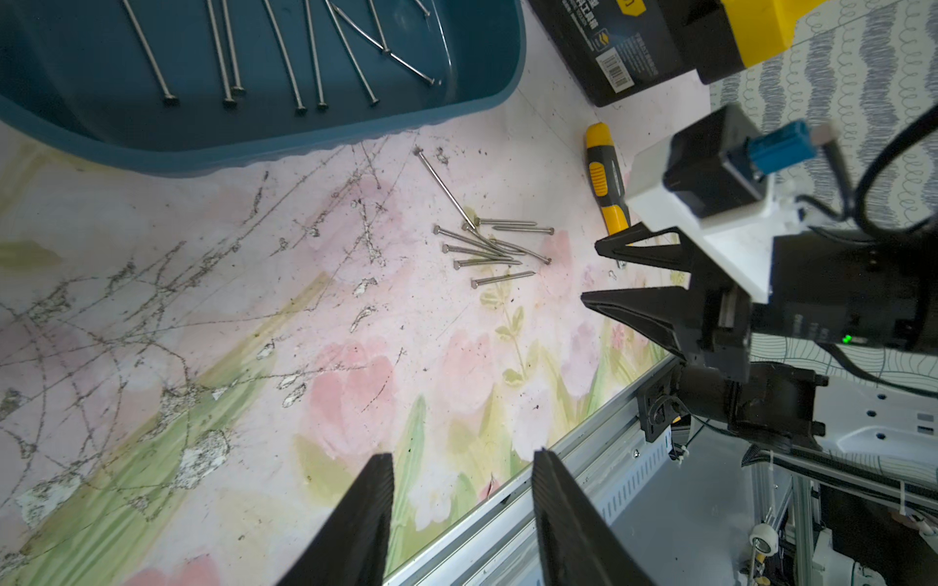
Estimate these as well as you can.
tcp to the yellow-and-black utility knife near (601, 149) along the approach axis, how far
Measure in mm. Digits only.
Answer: 301
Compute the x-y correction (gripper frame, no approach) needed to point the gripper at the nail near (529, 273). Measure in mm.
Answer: 62 to the right, then 41 down
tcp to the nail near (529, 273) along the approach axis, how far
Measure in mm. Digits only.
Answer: 216
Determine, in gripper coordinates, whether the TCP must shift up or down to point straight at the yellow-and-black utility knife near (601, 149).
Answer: up
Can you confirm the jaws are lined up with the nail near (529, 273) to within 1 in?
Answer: no
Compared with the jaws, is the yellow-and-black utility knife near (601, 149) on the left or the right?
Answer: right
